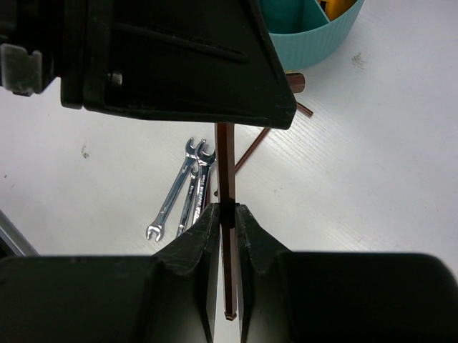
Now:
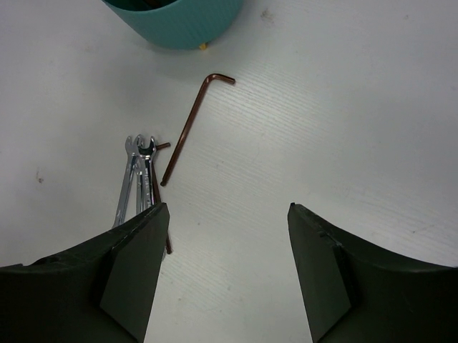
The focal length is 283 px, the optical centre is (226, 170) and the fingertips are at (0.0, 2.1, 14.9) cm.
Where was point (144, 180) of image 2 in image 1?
[199, 185]
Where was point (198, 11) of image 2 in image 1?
[309, 45]
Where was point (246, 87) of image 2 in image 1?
[322, 123]
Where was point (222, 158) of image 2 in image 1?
[281, 185]
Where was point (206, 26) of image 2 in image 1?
[305, 56]
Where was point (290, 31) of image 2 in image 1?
[377, 82]
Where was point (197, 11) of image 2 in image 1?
[309, 45]
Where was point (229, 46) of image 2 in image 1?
[314, 78]
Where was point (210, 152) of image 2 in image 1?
[271, 176]
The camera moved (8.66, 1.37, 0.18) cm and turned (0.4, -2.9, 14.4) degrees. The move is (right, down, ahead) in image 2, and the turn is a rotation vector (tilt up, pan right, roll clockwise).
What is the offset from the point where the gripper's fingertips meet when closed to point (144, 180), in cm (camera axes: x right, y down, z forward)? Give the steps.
In image 1: (199, 185)
Lens distortion: small
With the camera's turn undone = (199, 185) rotated by (-0.4, 2.9, -14.4) degrees = (218, 191)
Disparity in x = 218 - 144 = 74 px
Pixels from centre = 218 - 226 = -8 px
Depth = (focal length * move right - pixels from centre * move ahead) / disparity = (283 * 8.66 - (-8) * 0.18) / 74 = (2450.78 - (-1.44)) / 74 = 2452.22 / 74 = 33.1 cm
Right of the camera = (x - centre x) * depth / focal length = (144 - 226) * 33.1 / 283 = -9.6 cm
Down from the camera = (y - centre y) * depth / focal length = (180 - 170) * 33.1 / 283 = 1.2 cm
From the fingertips = (right, down, depth) - fingertips = (-9.6, 1.2, 33.1) - (0.0, 2.1, 14.9) = (-9.6, -0.9, 18.2) cm
If I closed now, would that point be between the fingertips? no
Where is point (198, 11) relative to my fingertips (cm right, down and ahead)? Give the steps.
In image 1: (309, 45)
Lens distortion: small
With the camera's turn undone = (309, 45) rotated by (-0.4, 2.9, -14.4) degrees = (290, 27)
Disparity in x = 290 - 198 = 92 px
Pixels from centre = 290 - 226 = 64 px
Depth = (focal length * move right - pixels from centre * move ahead) / disparity = (283 * 8.66 - 64 * 0.18) / 92 = (2450.78 - 11.52) / 92 = 2439.26 / 92 = 26.5 cm
Right of the camera = (x - centre x) * depth / focal length = (198 - 226) * 26.5 / 283 = -2.6 cm
Down from the camera = (y - centre y) * depth / focal length = (11 - 170) * 26.5 / 283 = -14.9 cm
From the fingertips = (right, down, depth) - fingertips = (-2.6, -14.9, 26.5) - (0.0, 2.1, 14.9) = (-2.6, -17.0, 11.6) cm
If I closed now, would that point be between the fingertips? no
